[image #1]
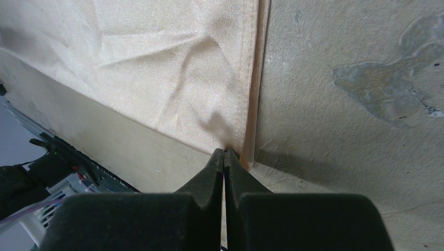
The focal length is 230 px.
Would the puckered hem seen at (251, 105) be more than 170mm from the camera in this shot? no
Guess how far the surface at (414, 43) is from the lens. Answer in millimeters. 69
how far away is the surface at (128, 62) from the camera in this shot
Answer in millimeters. 162
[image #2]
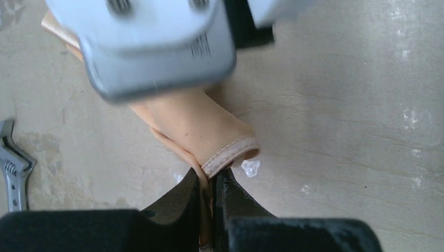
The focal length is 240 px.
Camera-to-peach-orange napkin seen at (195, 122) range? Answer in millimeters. 134
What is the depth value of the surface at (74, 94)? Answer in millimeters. 267
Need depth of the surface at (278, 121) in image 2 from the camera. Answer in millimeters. 202
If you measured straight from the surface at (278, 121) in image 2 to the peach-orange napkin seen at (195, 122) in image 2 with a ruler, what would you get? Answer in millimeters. 91
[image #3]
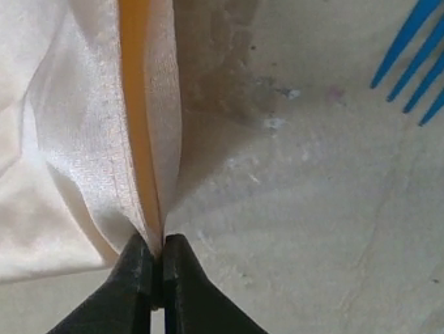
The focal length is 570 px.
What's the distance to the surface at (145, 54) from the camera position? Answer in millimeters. 161
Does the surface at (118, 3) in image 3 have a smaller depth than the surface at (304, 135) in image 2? yes
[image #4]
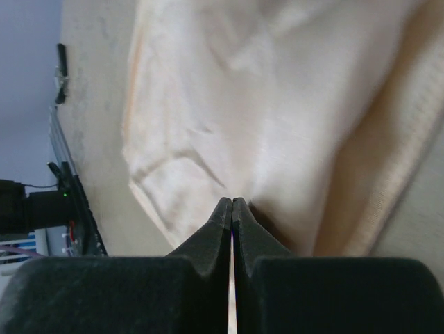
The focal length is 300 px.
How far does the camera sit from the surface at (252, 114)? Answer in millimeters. 159
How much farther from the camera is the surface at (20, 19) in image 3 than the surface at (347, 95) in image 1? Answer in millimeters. 93
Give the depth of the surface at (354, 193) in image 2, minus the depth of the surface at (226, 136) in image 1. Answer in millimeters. 46
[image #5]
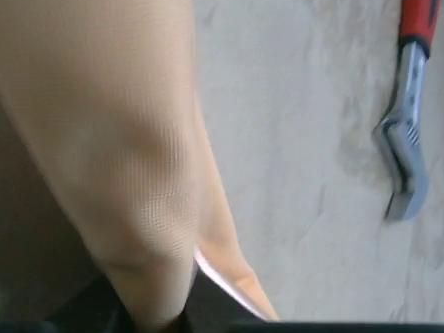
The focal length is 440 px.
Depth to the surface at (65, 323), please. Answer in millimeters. 72
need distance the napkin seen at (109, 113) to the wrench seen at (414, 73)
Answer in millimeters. 305
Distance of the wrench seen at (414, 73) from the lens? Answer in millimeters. 332
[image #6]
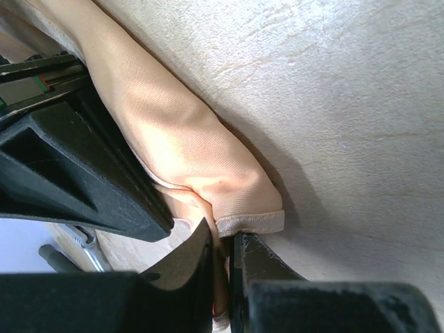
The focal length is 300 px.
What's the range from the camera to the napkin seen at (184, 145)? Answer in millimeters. 128
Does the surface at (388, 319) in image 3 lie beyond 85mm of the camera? yes
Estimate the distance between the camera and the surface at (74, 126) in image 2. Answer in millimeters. 273
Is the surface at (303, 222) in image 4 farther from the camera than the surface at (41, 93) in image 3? no
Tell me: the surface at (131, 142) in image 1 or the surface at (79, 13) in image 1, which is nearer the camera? surface at (79, 13) in image 1
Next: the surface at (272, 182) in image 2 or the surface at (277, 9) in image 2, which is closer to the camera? surface at (277, 9) in image 2
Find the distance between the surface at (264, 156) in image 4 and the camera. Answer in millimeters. 150
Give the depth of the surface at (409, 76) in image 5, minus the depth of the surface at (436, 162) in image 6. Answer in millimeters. 239
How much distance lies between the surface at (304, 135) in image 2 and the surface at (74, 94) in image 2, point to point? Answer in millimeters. 243
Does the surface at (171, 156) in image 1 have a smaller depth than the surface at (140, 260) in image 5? no
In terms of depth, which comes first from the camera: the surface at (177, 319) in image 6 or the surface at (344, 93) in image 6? surface at (177, 319) in image 6
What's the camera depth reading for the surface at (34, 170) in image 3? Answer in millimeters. 205
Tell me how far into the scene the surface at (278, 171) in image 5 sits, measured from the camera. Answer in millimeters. 218
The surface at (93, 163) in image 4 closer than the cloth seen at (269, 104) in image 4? no
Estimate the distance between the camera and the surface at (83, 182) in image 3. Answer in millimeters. 186
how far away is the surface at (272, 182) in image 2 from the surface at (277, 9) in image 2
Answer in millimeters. 165
